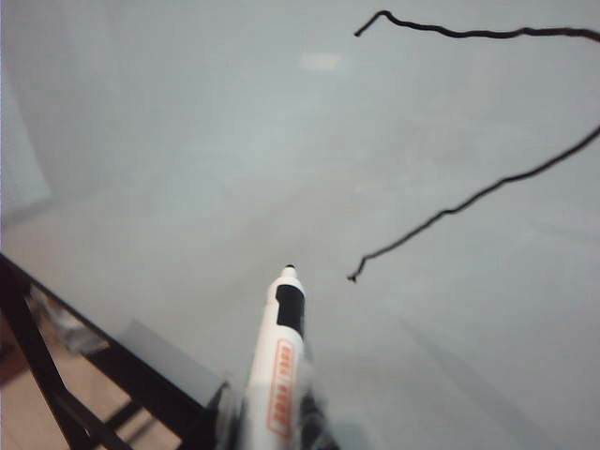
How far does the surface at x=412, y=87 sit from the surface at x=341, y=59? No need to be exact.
0.04m
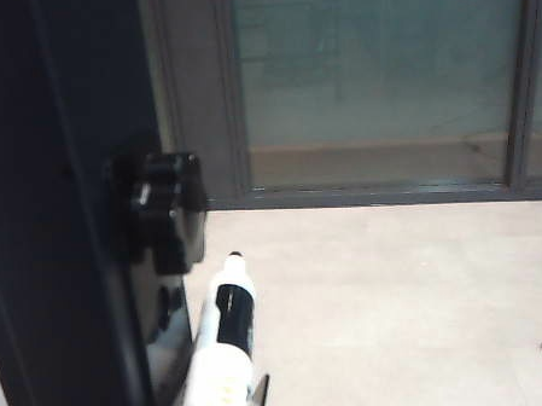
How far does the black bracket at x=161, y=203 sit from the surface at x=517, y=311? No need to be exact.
1.62m
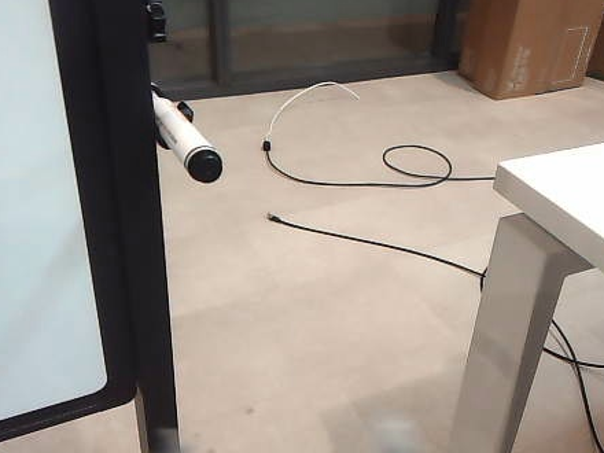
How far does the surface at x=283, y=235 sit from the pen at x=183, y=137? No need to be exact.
1.43m
